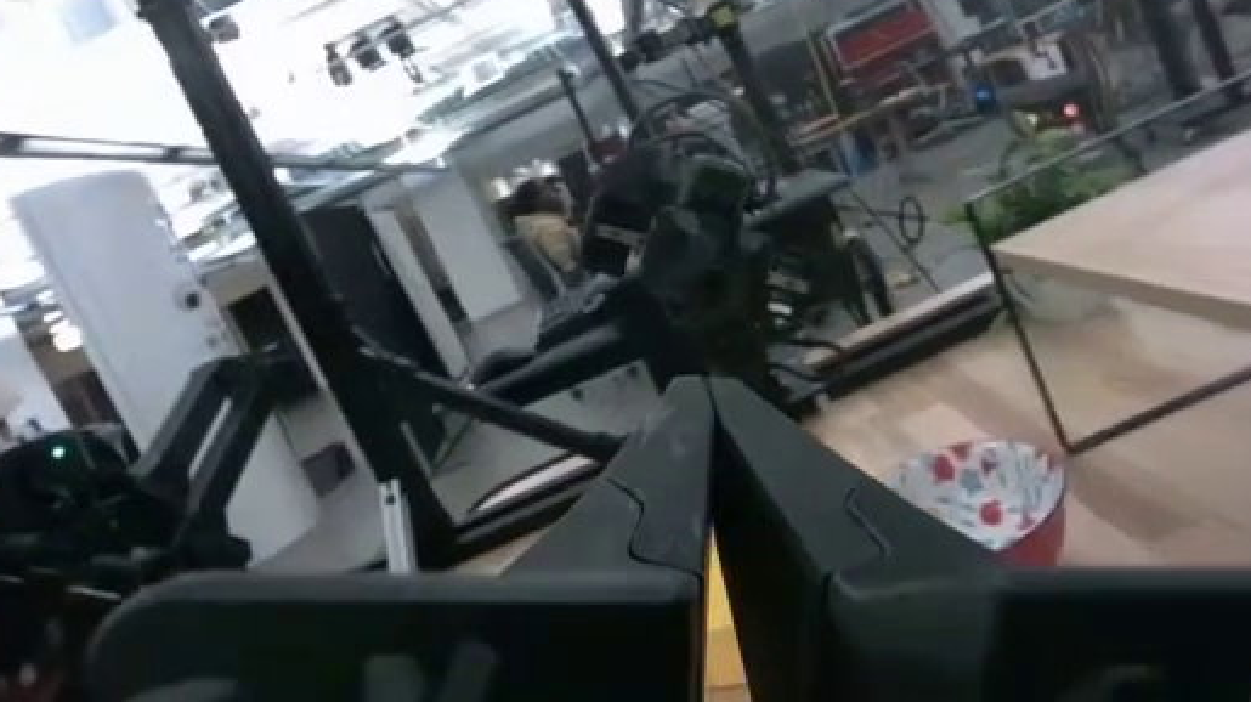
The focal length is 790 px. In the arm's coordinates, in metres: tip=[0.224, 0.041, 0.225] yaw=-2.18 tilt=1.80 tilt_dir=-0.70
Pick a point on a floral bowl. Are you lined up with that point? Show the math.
Floral bowl: pixel (989, 489)
Spot straight below the gripper: below the image
Offset right in the image ≈ 0.132 m
Offset up in the image ≈ 0.333 m
Image right, in the arm's axes = (cos(yaw), sin(yaw)) = (cos(-2.18), sin(-2.18)) = (-0.572, -0.820)
Image up, in the arm's axes = (-sin(yaw), cos(yaw)) = (0.820, -0.572)
Move = offset right · image right + offset up · image up = 0.132 · (-0.572, -0.820) + 0.333 · (0.820, -0.572) = (0.198, -0.299) m
Goal = tip + move = (0.224, 0.041) + (0.198, -0.299) = (0.422, -0.258) m
Distance to move = √(0.198² + (-0.299)²) = 0.359 m
Lined up (within 0.02 m)? 0.359 ≥ 0.02, so no
